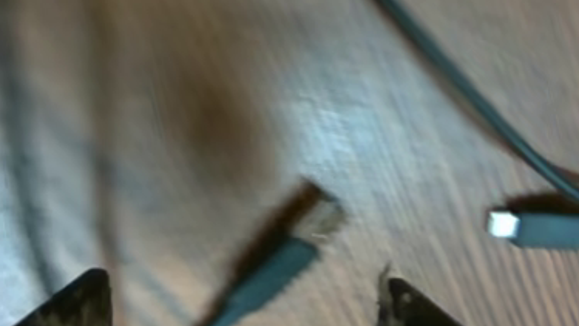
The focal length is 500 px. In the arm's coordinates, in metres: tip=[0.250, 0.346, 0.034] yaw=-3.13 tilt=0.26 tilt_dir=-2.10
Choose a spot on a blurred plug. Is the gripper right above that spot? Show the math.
Blurred plug: pixel (274, 268)
Where the gripper would land: (227, 207)
Offset right in the picture ≈ 0.012 m
Offset up in the picture ≈ -0.015 m
Picture right, in the arm's axes = (cos(yaw), sin(yaw)) = (cos(-3.13), sin(-3.13)) = (-1.000, -0.012)
Picture up, in the arm's axes = (-sin(yaw), cos(yaw)) = (0.012, -1.000)
Move = offset right × picture right + offset up × picture up = 0.012 × (-1.000, -0.012) + (-0.015) × (0.012, -1.000) = (-0.012, 0.015) m
New position = tip + move = (0.250, 0.346) + (-0.012, 0.015) = (0.238, 0.361) m
Length of the move = √((-0.012)² + 0.015²) = 0.019 m
Lined up (within 0.02 m)? 0.019 < 0.02, so yes
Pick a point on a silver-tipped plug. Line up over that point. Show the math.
Silver-tipped plug: pixel (559, 227)
Where the gripper would land: (227, 207)
Offset right in the picture ≈ 0.098 m
Offset up in the picture ≈ -0.008 m
Picture right, in the arm's axes = (cos(yaw), sin(yaw)) = (cos(-3.13), sin(-3.13)) = (-1.000, -0.012)
Picture up, in the arm's axes = (-sin(yaw), cos(yaw)) = (0.012, -1.000)
Move = offset right × picture right + offset up × picture up = 0.098 × (-1.000, -0.012) + (-0.008) × (0.012, -1.000) = (-0.098, 0.007) m
New position = tip + move = (0.250, 0.346) + (-0.098, 0.007) = (0.152, 0.353) m
Length of the move = √((-0.098)² + 0.007²) = 0.098 m
Already lined up (within 0.02 m)? 0.098 ≥ 0.02, so no
